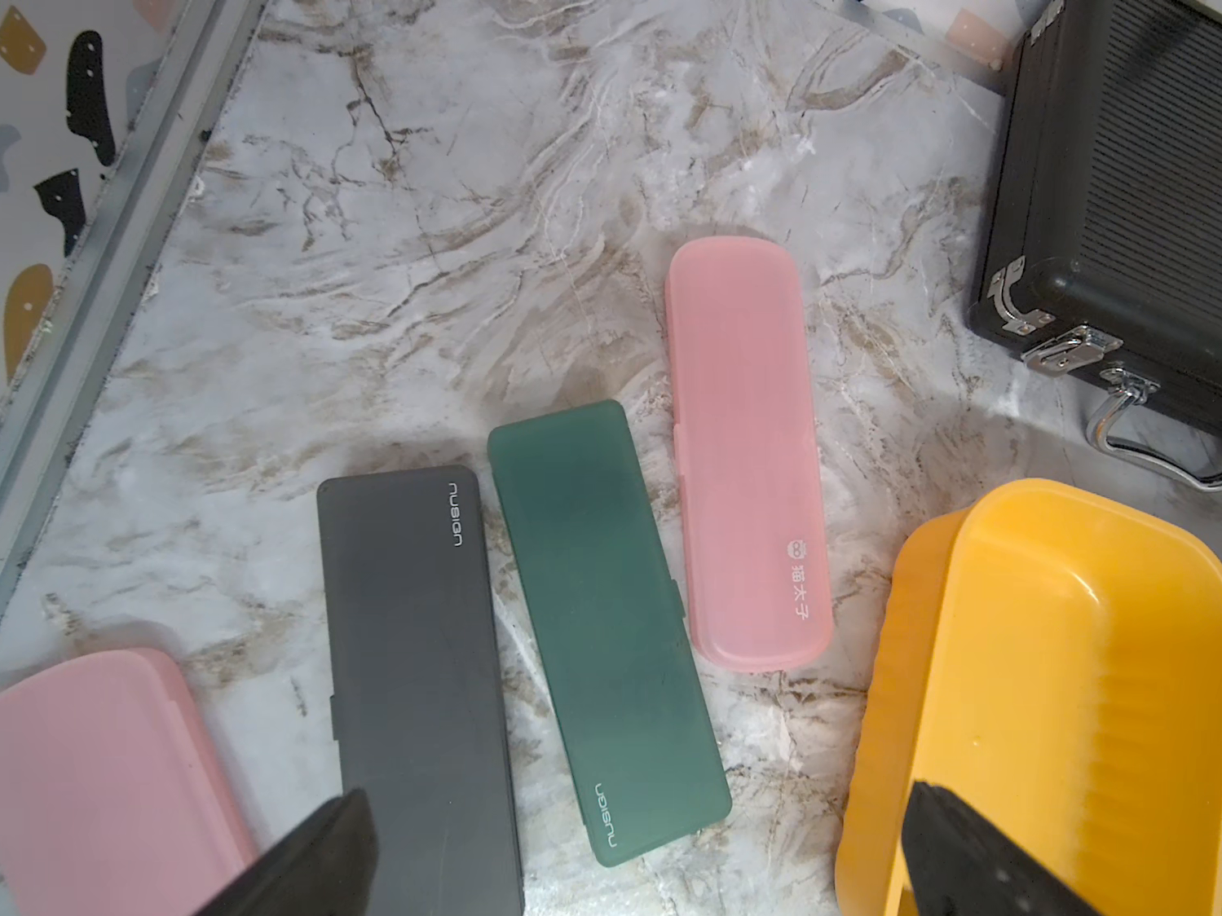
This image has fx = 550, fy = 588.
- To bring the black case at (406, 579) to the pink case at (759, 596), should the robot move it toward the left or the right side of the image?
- right
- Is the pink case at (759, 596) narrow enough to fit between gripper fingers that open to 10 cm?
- yes
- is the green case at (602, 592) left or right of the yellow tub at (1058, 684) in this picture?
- left
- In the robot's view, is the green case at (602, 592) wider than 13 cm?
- no
